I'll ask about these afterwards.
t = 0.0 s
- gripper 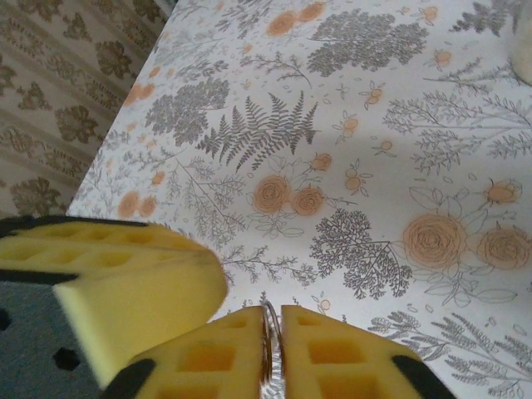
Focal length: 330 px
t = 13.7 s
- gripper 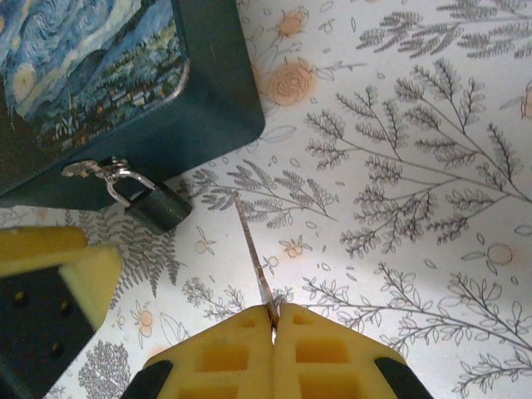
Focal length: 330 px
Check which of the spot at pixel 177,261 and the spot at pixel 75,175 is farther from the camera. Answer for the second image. spot at pixel 177,261
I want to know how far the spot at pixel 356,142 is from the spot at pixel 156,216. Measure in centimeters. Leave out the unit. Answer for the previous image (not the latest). 24.4
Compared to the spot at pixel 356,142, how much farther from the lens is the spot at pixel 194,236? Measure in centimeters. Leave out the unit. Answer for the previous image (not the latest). 5.4
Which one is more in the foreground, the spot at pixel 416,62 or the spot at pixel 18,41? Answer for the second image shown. spot at pixel 416,62
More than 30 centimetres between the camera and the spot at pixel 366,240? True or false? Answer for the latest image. false
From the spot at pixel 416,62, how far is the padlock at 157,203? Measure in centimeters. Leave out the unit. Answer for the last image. 16.3
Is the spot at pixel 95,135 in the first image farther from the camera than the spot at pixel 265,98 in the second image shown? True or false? true
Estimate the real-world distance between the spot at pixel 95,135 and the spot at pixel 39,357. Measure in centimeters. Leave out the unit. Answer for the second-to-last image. 60.7
